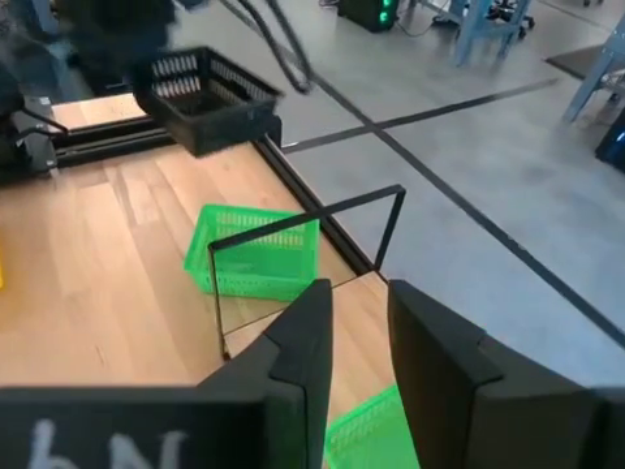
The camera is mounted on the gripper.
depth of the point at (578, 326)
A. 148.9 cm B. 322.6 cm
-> A.
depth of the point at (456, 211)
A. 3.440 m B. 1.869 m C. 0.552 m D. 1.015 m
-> B.
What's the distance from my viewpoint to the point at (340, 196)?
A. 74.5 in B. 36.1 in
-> A.
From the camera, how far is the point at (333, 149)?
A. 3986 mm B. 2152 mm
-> B.
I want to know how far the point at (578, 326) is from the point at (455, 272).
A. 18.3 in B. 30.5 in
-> A.
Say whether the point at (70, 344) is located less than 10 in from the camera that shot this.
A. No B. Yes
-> A.
